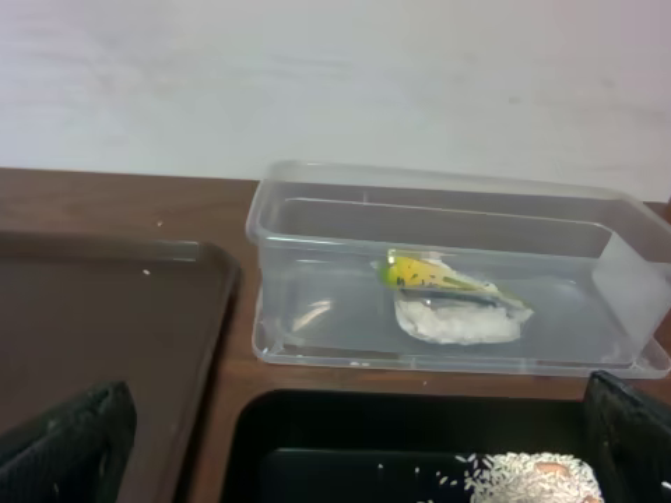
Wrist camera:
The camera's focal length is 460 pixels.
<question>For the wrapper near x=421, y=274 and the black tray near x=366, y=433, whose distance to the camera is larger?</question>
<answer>the wrapper</answer>
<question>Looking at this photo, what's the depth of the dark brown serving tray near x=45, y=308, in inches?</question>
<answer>14.2 inches</answer>
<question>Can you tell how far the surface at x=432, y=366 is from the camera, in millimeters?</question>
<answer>334 millimeters</answer>
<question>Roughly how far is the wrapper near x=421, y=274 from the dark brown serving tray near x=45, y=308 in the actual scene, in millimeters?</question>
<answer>294 millimeters</answer>
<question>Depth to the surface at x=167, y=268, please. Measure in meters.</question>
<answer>0.420 meters</answer>
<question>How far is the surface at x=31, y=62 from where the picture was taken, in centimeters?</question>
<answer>53.7 centimeters</answer>
